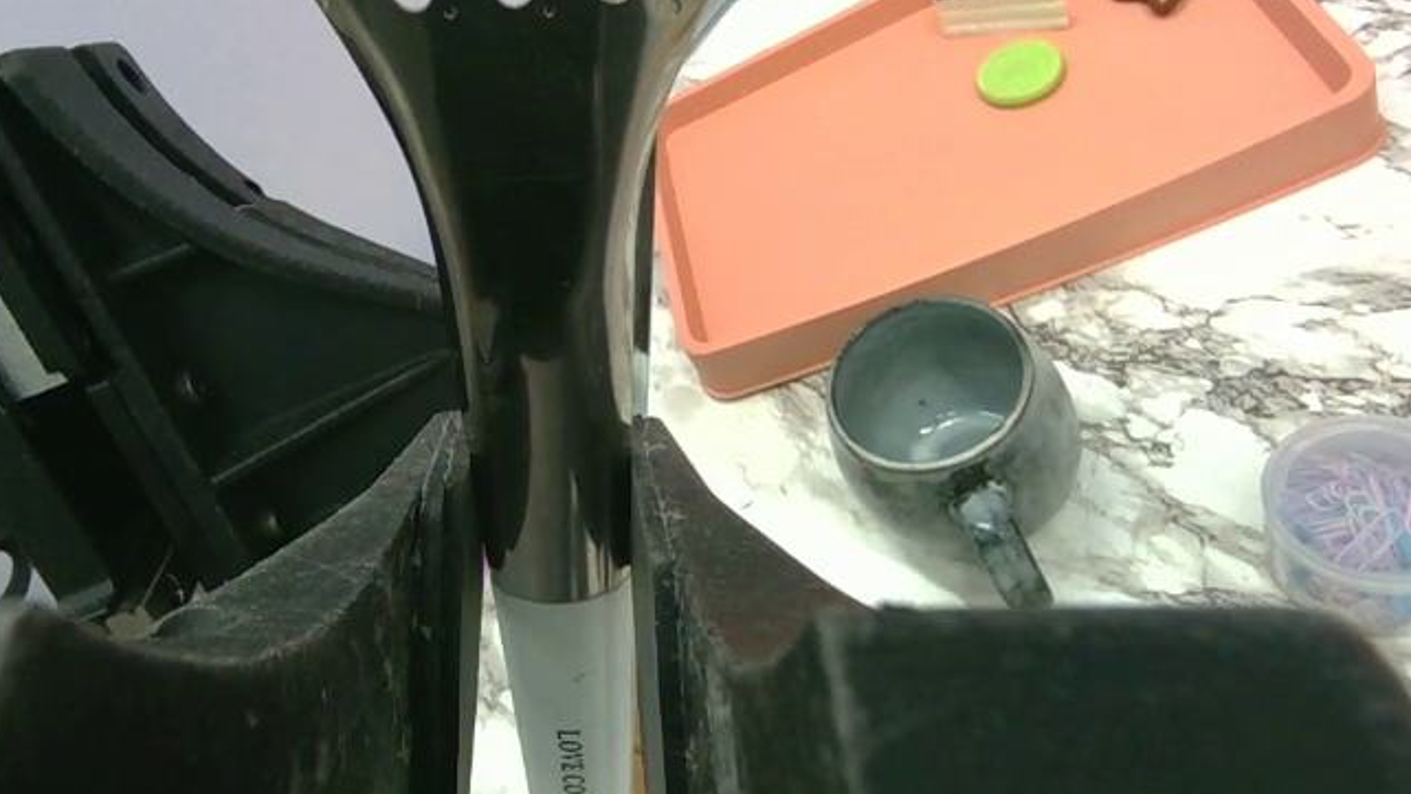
Query: Looking at the grey-blue mug seen at 950,473, how wide is it (centimeters)?
Result: Just about 10.3 cm.
Query: The green round cookie seen at 1020,73 is how far from the camera (centimeters)?
Result: About 51.7 cm.
